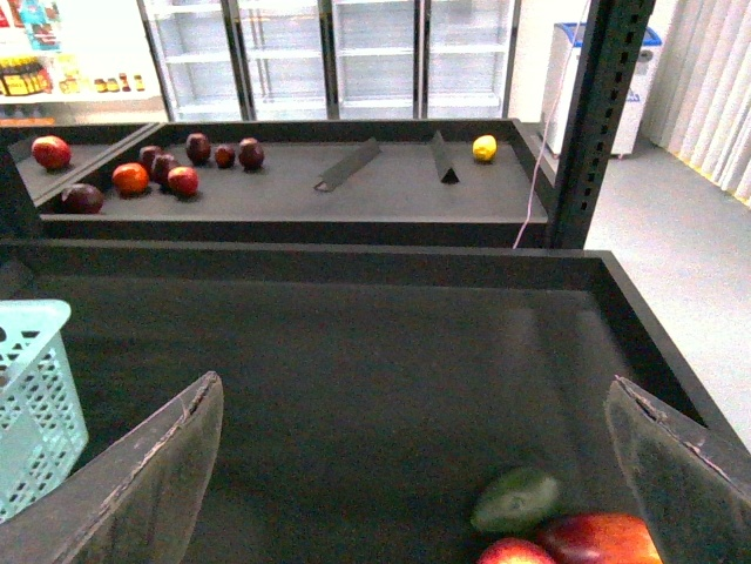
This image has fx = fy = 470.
Once the image is turned upside down by a half-turn rotation, is the apple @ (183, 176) on the left or right of the red fruit @ (51, 152)?
1. right
2. left
2
Is it true that the apple is anywhere but the left half of the image?
1. no
2. yes
1
